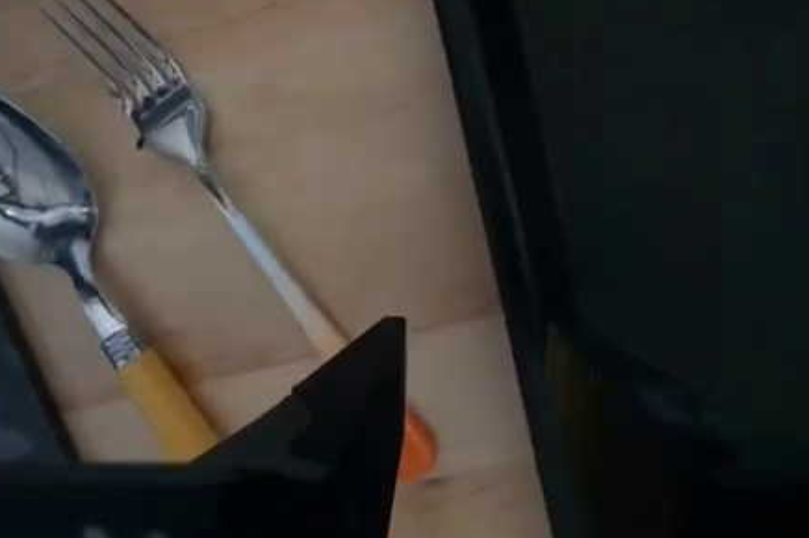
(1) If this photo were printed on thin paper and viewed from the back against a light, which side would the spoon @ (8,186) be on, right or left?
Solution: Right
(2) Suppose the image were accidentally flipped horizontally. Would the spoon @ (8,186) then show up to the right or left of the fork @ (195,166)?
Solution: Right
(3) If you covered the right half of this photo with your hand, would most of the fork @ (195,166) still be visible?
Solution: Yes
